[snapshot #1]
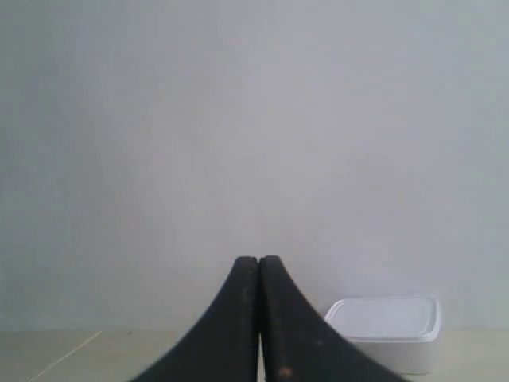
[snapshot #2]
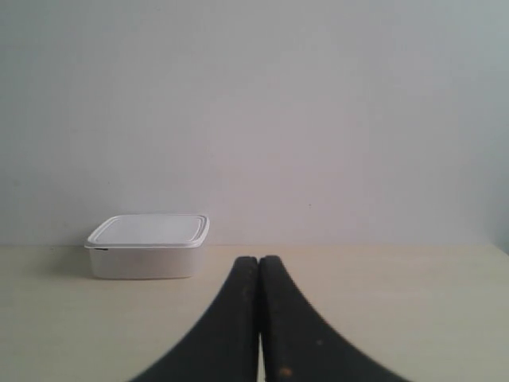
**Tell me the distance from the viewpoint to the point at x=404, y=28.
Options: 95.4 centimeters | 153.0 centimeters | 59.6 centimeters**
59.6 centimeters

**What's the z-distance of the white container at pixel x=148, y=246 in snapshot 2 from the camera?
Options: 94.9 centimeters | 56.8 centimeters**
56.8 centimeters

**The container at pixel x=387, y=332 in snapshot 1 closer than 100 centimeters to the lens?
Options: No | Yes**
Yes

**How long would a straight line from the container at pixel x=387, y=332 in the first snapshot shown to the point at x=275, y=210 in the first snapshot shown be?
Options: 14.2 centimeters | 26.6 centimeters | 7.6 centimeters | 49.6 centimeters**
26.6 centimeters

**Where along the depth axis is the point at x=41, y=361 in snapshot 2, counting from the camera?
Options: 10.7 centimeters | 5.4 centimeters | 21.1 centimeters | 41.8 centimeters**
41.8 centimeters

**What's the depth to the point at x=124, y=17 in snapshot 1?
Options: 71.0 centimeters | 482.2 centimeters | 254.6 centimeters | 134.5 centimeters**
71.0 centimeters

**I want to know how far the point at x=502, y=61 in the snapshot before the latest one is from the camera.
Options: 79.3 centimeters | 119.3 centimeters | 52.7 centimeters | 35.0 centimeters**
52.7 centimeters

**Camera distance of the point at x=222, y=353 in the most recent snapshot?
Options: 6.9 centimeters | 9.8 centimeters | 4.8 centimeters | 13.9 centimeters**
6.9 centimeters

